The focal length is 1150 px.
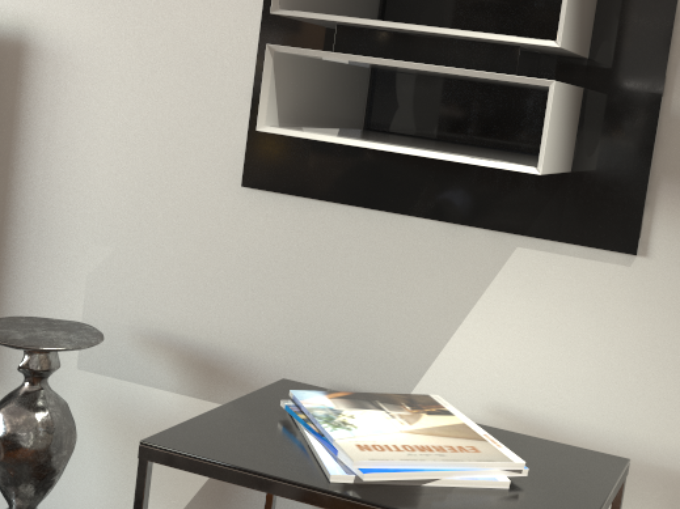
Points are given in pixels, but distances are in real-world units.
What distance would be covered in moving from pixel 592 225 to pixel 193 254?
2.40 ft

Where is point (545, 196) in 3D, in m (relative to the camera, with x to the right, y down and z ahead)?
(0.33, -0.09, 1.83)

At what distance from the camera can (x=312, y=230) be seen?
2.01 metres

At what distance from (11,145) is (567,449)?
3.93 feet

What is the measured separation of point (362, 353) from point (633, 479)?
498mm

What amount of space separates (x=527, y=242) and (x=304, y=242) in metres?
0.40

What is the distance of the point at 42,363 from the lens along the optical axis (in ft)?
6.52

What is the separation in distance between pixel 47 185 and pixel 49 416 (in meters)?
0.47

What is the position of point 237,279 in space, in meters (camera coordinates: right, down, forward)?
(-0.18, 0.04, 2.08)

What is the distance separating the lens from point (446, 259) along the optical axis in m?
1.92

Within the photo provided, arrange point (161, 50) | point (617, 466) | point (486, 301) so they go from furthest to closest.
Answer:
point (161, 50), point (486, 301), point (617, 466)

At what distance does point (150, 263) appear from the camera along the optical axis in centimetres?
214

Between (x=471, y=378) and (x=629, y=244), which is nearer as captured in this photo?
(x=629, y=244)

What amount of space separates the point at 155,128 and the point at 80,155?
17 cm

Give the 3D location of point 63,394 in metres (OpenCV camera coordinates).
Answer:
(-0.53, 0.27, 2.24)

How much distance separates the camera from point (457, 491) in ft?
5.04

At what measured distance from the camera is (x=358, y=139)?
1762 mm

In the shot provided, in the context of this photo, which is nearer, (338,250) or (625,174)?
(625,174)

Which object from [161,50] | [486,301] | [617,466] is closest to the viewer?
[617,466]

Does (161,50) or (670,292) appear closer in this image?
(670,292)

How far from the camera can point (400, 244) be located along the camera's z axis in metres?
1.95

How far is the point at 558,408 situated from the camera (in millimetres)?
1870

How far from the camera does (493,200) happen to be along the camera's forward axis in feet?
6.13
